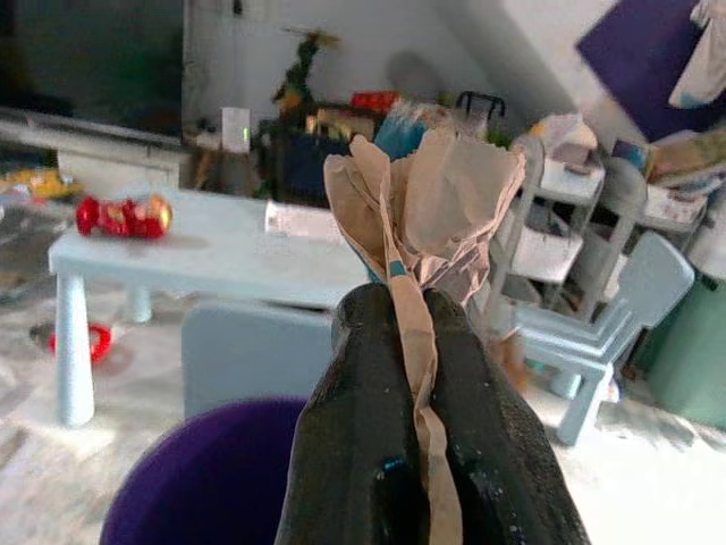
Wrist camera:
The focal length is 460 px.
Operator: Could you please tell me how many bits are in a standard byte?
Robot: Eight bits.
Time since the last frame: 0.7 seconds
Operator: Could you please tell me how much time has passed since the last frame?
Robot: 0.7 seconds have passed since the last frame.
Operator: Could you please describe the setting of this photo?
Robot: It is a cluttered indoor room with a light-coloured low table, small chairs and storage shelves.
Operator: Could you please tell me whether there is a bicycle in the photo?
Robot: No, there isn't.
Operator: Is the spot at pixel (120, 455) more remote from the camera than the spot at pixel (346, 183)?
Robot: yes
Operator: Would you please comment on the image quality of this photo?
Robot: The image is rather blurry and grainy, with a very bright patch of floor at the lower right.
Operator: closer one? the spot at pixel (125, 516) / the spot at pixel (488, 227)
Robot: the spot at pixel (488, 227)
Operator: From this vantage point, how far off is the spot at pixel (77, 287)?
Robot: 95.3 cm
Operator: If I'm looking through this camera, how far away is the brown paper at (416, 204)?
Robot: 10.8 cm
